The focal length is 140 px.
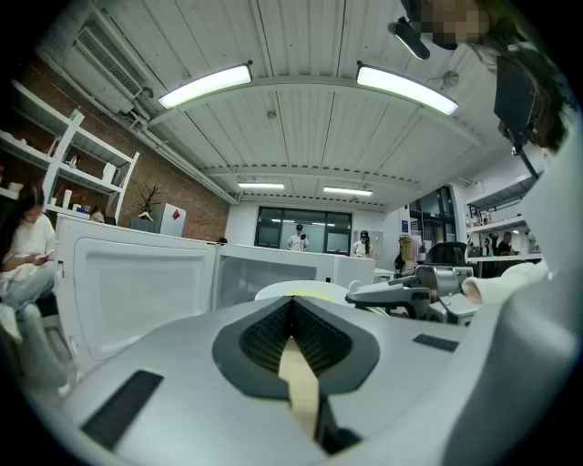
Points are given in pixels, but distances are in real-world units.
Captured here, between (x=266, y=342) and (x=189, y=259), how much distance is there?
0.302 meters

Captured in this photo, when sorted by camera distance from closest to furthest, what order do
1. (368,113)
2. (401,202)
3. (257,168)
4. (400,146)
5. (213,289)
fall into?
(213,289), (368,113), (400,146), (257,168), (401,202)

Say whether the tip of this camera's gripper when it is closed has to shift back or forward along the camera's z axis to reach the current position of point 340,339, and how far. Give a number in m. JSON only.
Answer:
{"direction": "back", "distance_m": 0.053}

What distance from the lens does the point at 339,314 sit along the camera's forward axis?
2.94 inches

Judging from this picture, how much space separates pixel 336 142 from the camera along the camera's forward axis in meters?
2.224

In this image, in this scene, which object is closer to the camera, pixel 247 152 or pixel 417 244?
pixel 247 152

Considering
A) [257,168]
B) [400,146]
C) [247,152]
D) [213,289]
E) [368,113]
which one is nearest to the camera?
[213,289]

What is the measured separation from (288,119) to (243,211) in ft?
10.789

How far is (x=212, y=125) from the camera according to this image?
5.872ft

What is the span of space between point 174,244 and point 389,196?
5.025m

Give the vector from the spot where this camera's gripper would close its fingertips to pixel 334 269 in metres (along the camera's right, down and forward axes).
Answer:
(0.094, 0.043, 0.208)

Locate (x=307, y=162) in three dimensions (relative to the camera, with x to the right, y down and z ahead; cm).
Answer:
(33.9, -155.2, 293.3)

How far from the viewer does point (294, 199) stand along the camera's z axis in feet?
15.595

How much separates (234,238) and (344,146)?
4.020 meters

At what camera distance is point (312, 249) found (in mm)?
4520

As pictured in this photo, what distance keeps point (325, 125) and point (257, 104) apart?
1099mm

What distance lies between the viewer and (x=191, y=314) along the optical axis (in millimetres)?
272

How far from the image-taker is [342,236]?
454.6 cm

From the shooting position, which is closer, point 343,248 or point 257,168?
point 257,168

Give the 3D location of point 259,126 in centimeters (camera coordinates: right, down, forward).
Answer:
(-55.6, -174.3, 193.4)

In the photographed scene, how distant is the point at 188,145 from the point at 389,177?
15.643 feet

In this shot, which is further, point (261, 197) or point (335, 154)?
point (261, 197)

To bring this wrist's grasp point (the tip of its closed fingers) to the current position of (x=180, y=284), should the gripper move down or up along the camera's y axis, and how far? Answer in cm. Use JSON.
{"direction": "down", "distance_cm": 7.1}

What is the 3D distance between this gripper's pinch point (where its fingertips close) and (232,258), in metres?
0.424

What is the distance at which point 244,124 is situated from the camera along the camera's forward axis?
186.5 cm

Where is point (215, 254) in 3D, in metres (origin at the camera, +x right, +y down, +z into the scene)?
(-0.218, 0.068, 0.356)

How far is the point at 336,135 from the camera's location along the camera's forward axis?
2051mm
